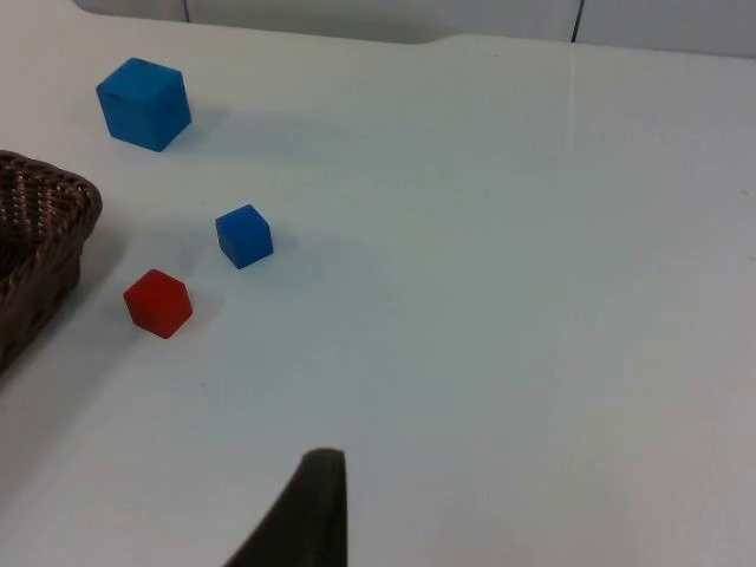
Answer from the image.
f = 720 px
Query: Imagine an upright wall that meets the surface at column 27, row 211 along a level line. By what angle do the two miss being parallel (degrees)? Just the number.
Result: 29
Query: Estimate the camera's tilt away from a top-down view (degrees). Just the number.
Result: 42
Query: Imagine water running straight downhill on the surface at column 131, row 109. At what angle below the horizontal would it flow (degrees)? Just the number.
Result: 88
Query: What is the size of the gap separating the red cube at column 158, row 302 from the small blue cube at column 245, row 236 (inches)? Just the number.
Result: 1.8
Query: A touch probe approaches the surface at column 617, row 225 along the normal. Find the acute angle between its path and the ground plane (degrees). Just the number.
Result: 90
